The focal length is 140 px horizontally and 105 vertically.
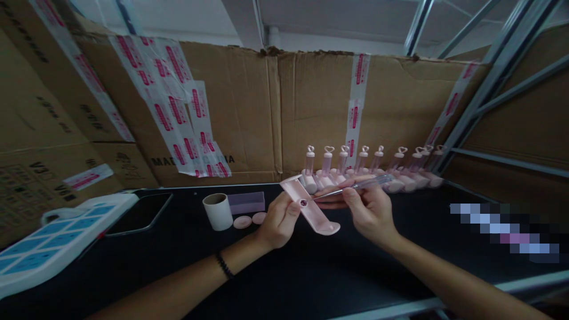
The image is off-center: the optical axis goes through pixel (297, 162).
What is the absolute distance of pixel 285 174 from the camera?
536mm

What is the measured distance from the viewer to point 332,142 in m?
0.496

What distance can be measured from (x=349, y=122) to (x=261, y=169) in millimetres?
358

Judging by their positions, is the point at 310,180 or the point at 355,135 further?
the point at 355,135

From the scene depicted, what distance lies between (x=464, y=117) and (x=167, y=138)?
96.6cm

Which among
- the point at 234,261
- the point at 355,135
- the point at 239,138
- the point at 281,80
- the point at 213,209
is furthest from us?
the point at 355,135

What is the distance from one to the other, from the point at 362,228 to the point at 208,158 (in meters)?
0.467

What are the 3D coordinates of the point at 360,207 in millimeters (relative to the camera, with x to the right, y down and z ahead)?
(87, 83, 199)

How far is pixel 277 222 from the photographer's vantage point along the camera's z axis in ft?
0.721

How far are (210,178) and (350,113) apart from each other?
54.2 cm

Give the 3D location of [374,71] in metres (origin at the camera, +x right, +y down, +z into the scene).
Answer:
(0.210, -0.324, 0.393)

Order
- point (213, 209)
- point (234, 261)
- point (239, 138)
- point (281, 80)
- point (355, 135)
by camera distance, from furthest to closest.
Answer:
point (355, 135), point (239, 138), point (281, 80), point (213, 209), point (234, 261)

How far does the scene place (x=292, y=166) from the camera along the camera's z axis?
52.1cm

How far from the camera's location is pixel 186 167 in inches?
18.09

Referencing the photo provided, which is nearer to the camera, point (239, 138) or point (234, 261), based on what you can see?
point (234, 261)

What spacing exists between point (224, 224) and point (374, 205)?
296 mm

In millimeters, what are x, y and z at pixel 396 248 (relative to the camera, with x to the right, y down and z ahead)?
(130, 149, 189)

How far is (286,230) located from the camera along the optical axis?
0.693 feet

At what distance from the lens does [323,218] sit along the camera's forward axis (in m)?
0.240

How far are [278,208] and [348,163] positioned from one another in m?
0.407

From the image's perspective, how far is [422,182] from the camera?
0.494 metres

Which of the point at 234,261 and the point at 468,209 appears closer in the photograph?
the point at 234,261

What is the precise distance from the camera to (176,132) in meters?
0.400
